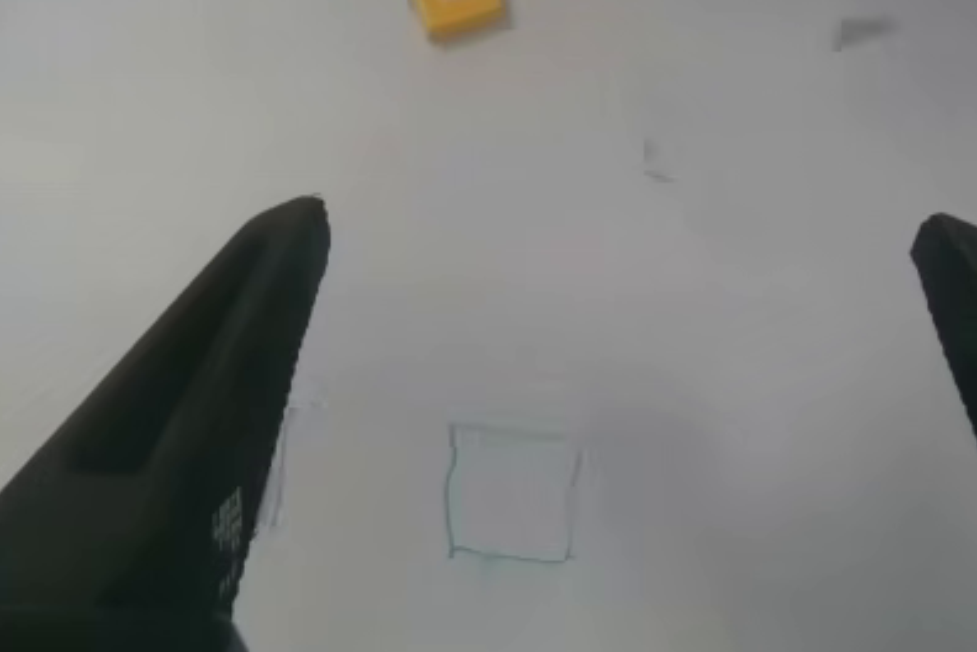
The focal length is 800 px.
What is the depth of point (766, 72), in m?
0.327
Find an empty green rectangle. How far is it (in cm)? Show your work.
Location: (514, 492)
Edges: (444, 486), (577, 498)
Span in pixels = √((577 − 444)² + (498 − 486)²) = 134 px
Actual span ≈ 5.1 cm
Depth = focal length × actual span ÷ span in pixels = 800 × 5.1 ÷ 134 = 30.4 cm
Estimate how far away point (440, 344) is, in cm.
30.6
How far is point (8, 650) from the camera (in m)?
0.061
